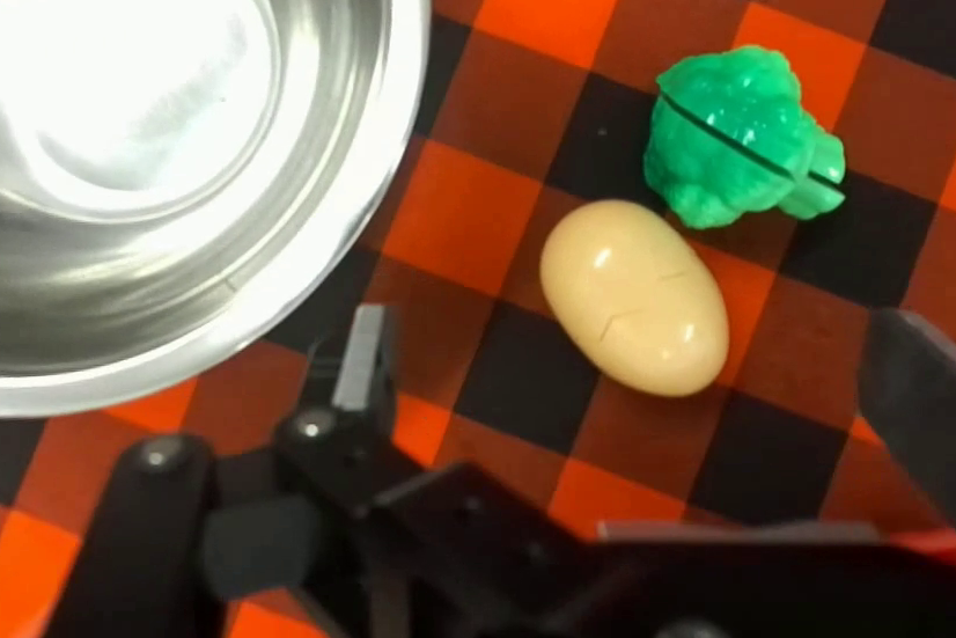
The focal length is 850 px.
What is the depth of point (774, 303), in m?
0.279
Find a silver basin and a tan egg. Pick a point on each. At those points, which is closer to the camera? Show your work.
Silver basin: at (75, 22), depth ≈ 27.9 cm
Tan egg: at (631, 288), depth ≈ 24.2 cm
Comparison: 24.2 < 27.9
Answer: tan egg
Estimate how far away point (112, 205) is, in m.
0.278
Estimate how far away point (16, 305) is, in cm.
23.4
